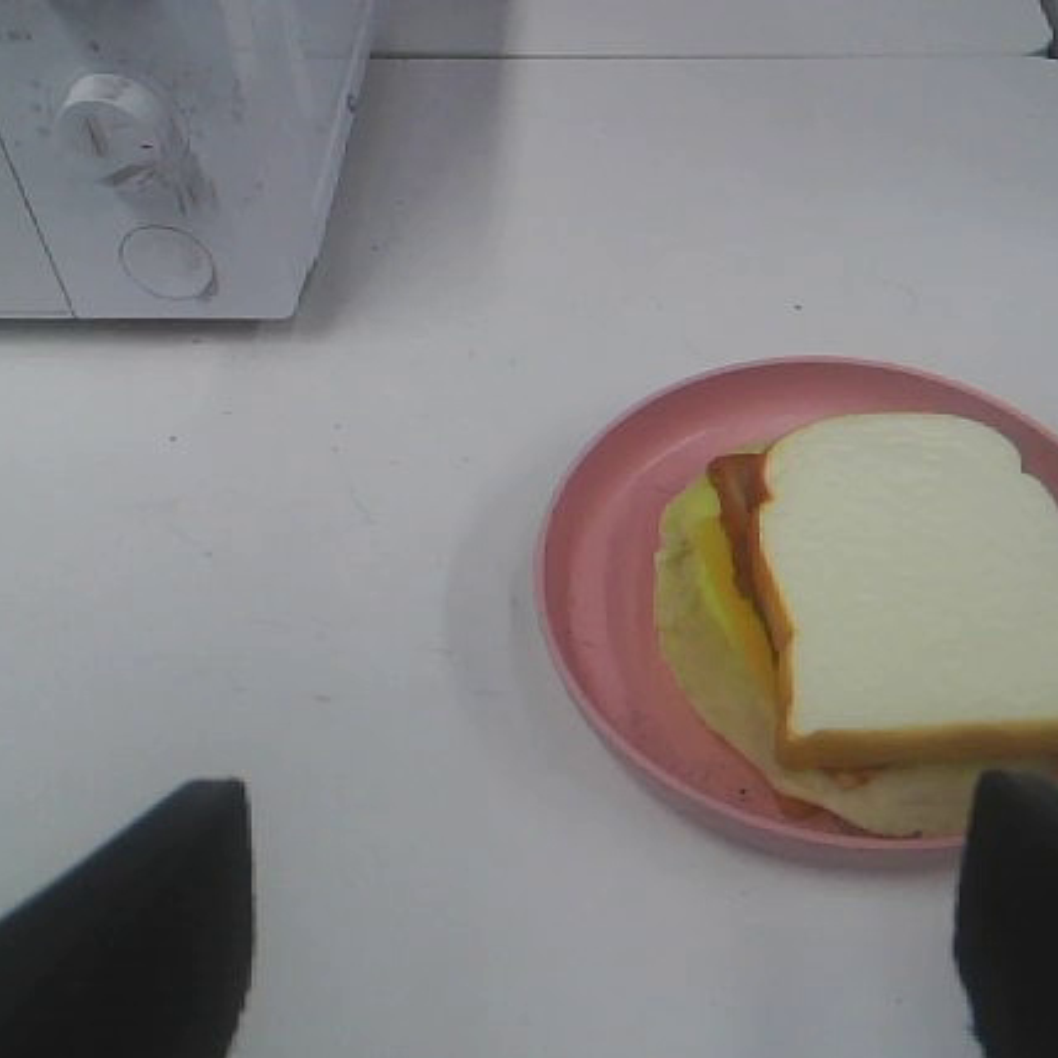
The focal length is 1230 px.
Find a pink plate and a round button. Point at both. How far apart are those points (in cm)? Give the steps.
Pink plate: at (598, 541), depth ≈ 44.7 cm
Round button: at (166, 260), depth ≈ 49.8 cm
Offset in the image plane ≈ 20.7 cm
Depth offset = 49.8 − 44.7 = 5.1 cm
Total distance = √(offset in the image plane² + depth offset²) = √(20.7² + 5.1²) = 21.3 cm
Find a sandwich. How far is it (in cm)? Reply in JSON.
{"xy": [884, 622], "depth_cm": 37.8}
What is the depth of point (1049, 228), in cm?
59.4
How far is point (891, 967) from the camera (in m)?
0.356
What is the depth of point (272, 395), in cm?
51.5
